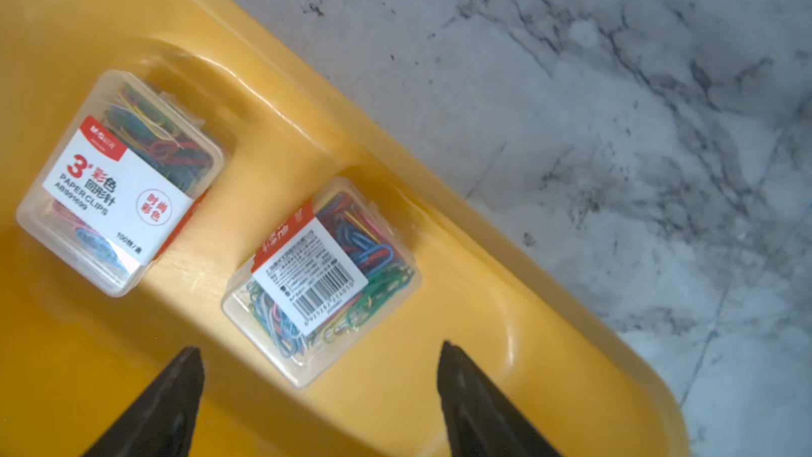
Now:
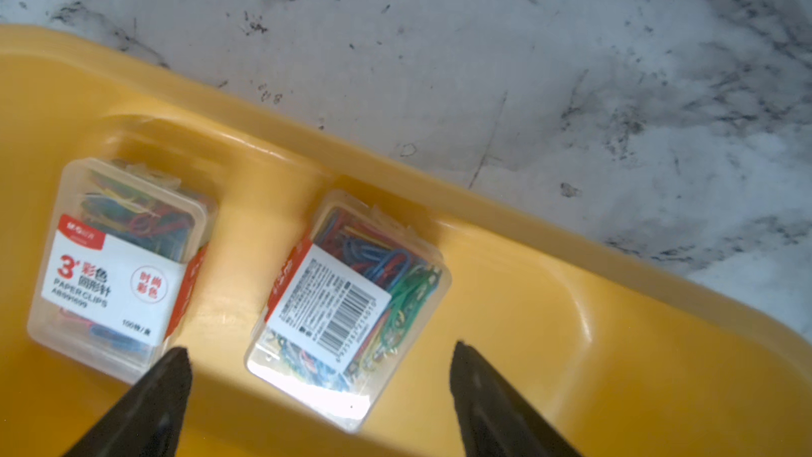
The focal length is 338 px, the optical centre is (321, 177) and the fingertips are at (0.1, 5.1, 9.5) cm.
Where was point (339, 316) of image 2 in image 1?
[319, 286]
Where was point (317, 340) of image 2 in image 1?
[293, 301]
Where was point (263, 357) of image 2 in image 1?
[234, 305]
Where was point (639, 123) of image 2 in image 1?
[598, 204]
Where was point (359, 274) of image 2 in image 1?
[346, 255]
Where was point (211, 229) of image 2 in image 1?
[219, 175]
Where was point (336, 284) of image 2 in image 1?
[324, 258]
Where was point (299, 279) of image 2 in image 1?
[293, 244]
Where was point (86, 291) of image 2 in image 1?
[90, 195]
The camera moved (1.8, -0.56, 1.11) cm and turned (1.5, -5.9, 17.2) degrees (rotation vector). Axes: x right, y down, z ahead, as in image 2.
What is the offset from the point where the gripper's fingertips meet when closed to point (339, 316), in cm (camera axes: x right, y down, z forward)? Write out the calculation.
In image 1: (319, 286)
Lens distortion: small
Corrected for the turn = (319, 286) rotated by (-1.5, 5.9, -17.2) degrees = (388, 287)
Parallax in x = 388 − 339 = 49 px
Pixels from centre = 388 − 321 = 67 px
Depth = (focal length × move right − pixels from centre × move ahead) ÷ parallax = (338 × 1.8 − 67 × 1.11) ÷ 49 = (608.4 − 74.37) ÷ 49 = 534.03 ÷ 49 = 10.9 cm
Right of the camera ≈ 0.6 cm
Down from the camera ≈ 4.2 cm
Offset = (right, down, depth) − fingertips = (0.6, 4.2, 10.9) − (0.1, 5.1, 9.5) = (0.5, -0.9, 1.4) cm
Would the fingertips close on that exact spot? no
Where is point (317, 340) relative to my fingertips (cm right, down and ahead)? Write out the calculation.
In image 1: (293, 301)
Lens distortion: small
Corrected for the turn = (293, 301) rotated by (-1.5, 5.9, -17.2) degrees = (367, 309)
Parallax in x = 367 − 317 = 50 px
Pixels from centre = 367 − 321 = 46 px
Depth = (focal length × move right − pixels from centre × move ahead) ÷ parallax = (338 × 1.8 − 46 × 1.11) ÷ 50 = (608.4 − 51.06) ÷ 50 = 557.34 ÷ 50 = 11.1 cm
Right of the camera ≈ -0.2 cm
Down from the camera ≈ 5.0 cm
Offset = (right, down, depth) − fingertips = (-0.2, 5.0, 11.1) − (0.1, 5.1, 9.5) = (-0.3, -0.1, 1.6) cm
Would the fingertips close on that exact spot? maybe
